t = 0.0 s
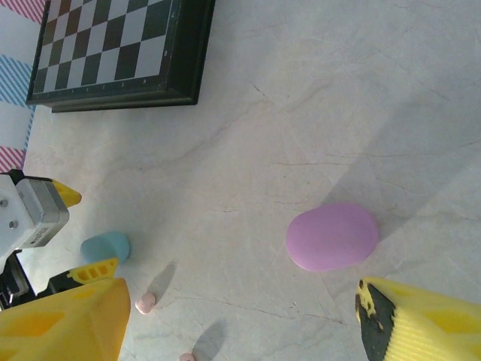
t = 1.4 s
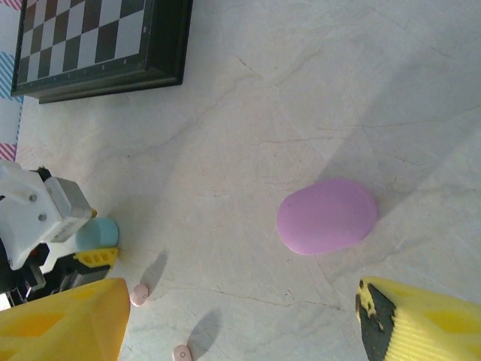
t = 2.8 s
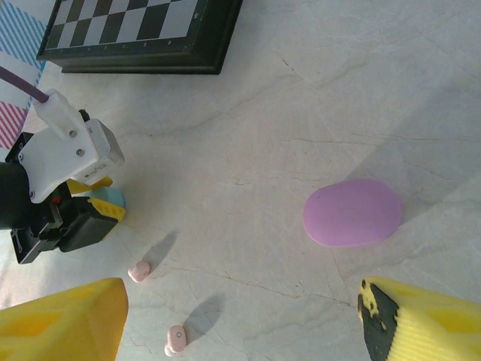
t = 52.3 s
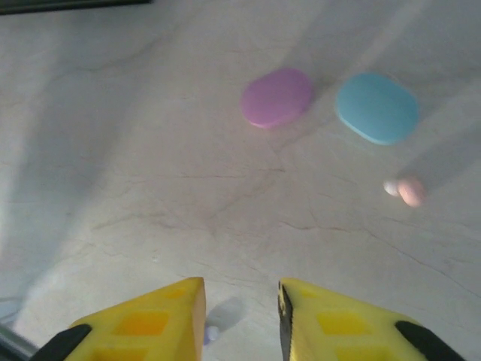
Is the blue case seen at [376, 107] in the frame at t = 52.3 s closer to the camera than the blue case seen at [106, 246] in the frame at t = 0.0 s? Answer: Yes
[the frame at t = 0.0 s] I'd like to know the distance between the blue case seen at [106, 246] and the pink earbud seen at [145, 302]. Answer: 78 mm
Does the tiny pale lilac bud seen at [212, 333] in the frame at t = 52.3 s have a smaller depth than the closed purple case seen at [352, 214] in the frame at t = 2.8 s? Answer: No
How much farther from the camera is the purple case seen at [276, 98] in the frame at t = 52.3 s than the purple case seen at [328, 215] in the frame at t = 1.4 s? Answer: 68 mm
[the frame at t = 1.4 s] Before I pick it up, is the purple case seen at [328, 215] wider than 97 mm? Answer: No
